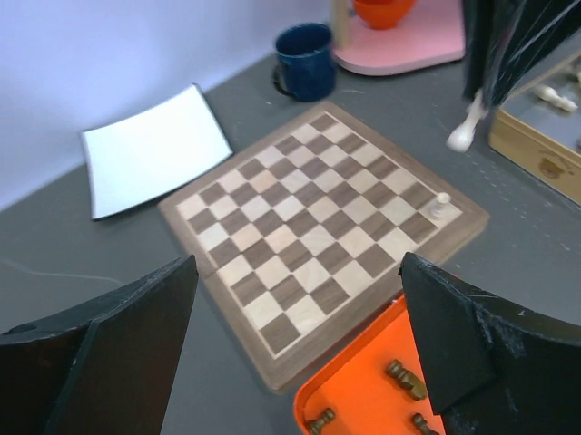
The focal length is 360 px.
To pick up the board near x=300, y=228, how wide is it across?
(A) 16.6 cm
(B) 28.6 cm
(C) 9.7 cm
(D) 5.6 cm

B

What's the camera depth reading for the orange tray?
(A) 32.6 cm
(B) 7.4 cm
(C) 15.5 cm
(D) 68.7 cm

A

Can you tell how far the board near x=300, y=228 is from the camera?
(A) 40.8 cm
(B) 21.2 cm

A

